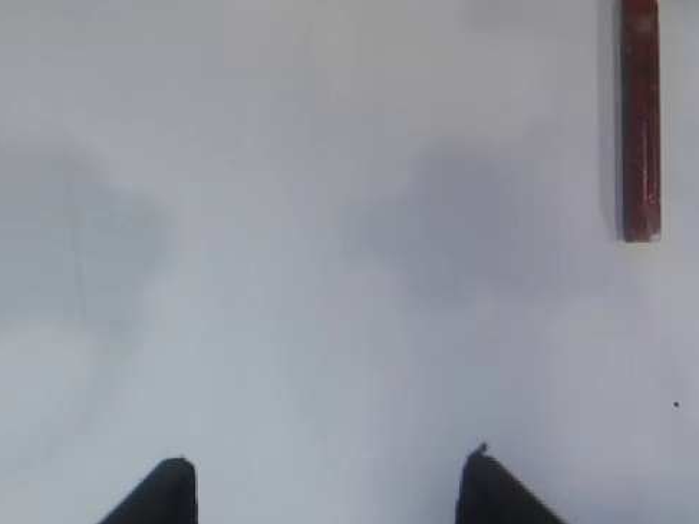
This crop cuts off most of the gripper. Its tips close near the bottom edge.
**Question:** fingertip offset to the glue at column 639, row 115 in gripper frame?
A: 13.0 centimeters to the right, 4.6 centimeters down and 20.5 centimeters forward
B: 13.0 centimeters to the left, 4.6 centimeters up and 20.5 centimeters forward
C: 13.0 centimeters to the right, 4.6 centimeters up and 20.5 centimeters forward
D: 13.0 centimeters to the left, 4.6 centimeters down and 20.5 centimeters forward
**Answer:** C

